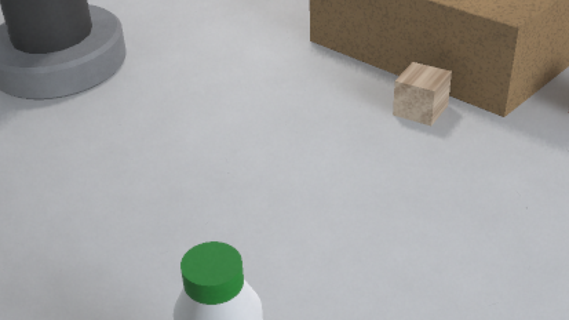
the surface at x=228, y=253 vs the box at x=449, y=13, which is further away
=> box at x=449, y=13
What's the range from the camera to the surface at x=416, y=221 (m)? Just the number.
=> 0.556
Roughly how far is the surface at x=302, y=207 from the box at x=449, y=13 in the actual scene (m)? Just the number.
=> 0.203
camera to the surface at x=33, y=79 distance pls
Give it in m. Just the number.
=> 0.685
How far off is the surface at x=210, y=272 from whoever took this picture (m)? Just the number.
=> 0.367
